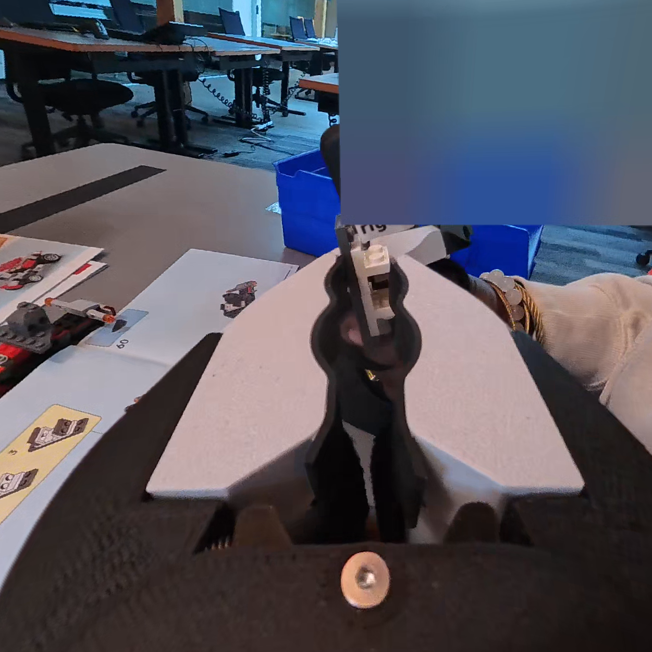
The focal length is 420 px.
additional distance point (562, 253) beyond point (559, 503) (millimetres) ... 2231
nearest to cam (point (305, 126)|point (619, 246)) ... point (619, 246)
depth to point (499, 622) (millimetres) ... 47
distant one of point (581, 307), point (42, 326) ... point (42, 326)
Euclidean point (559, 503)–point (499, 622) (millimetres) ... 21
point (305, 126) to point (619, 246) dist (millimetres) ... 3334
